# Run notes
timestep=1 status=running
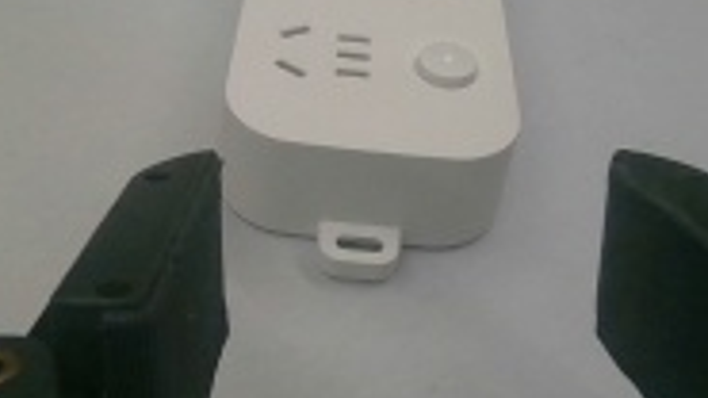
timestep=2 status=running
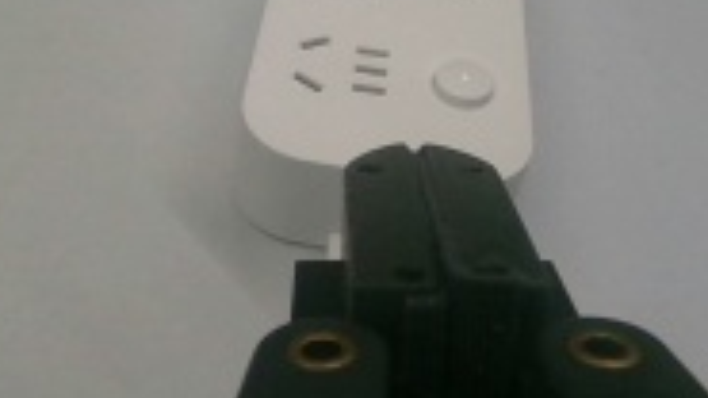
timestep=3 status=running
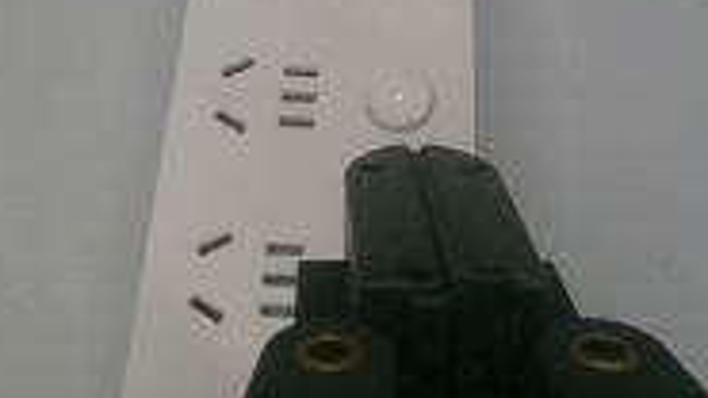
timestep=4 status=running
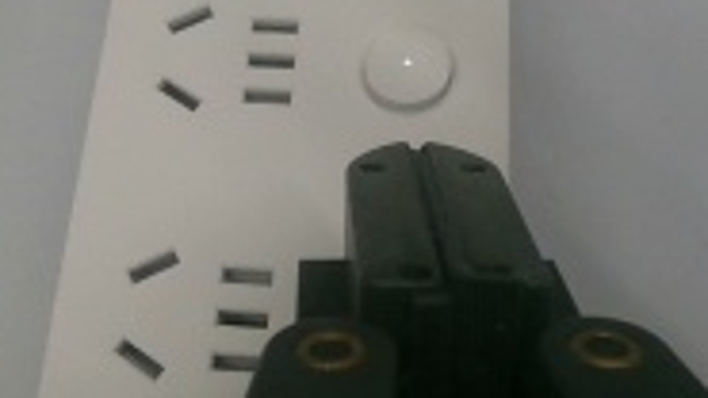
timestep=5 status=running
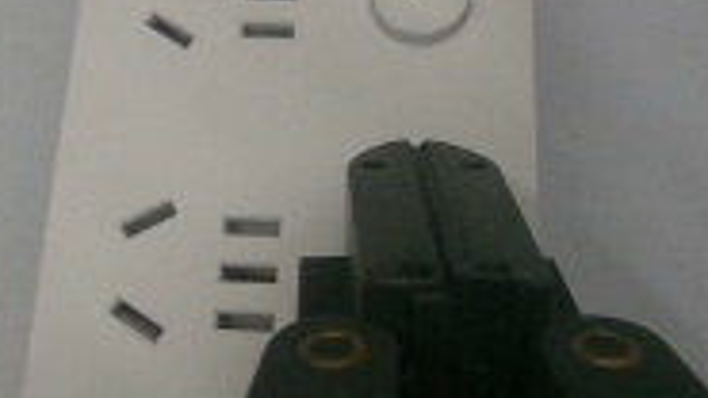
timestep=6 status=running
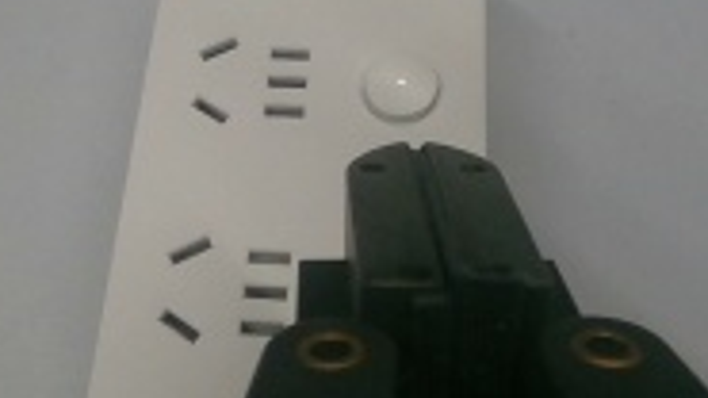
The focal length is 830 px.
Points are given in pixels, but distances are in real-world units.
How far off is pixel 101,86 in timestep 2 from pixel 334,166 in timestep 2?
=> 0.083 m
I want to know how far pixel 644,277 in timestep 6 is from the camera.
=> 0.180 m
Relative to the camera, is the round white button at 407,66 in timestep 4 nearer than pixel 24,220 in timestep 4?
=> yes
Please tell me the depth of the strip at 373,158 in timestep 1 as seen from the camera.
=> 0.175 m
